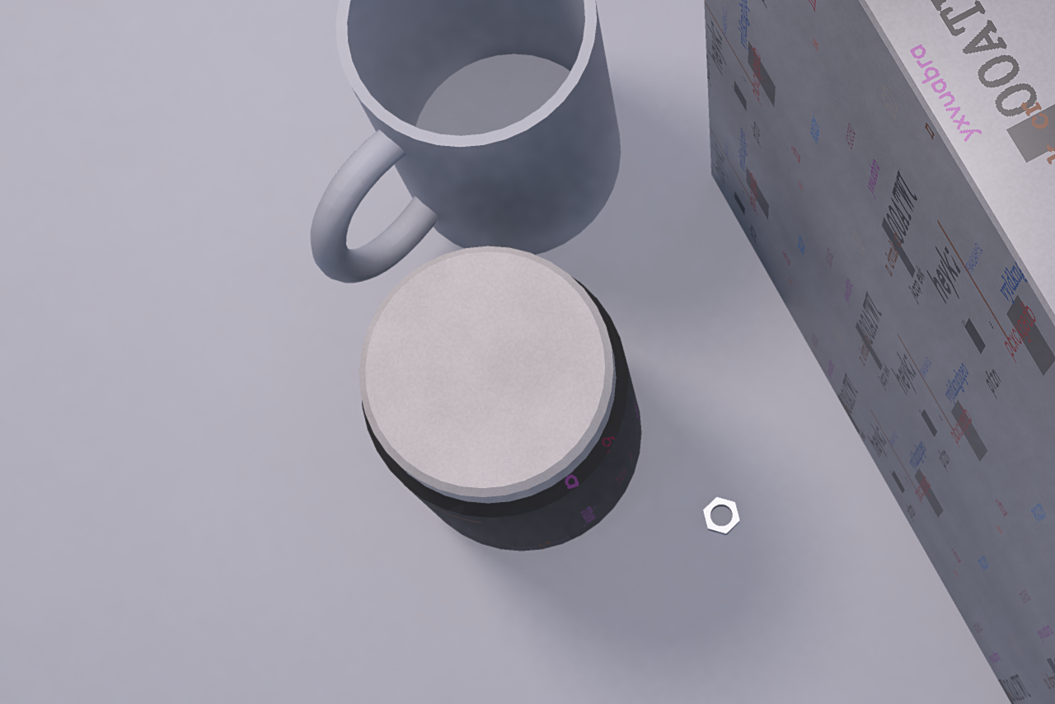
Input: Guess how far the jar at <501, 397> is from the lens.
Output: 20.0 in.
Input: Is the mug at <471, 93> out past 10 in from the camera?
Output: Yes.
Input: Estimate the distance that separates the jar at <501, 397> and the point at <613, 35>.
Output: 6.8 in.
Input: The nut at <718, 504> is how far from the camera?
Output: 23.4 in.
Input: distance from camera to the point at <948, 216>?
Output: 14.2 in.
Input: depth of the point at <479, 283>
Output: 20.3 in.
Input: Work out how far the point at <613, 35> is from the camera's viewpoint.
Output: 25.0 in.
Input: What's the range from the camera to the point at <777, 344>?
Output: 23.9 in.
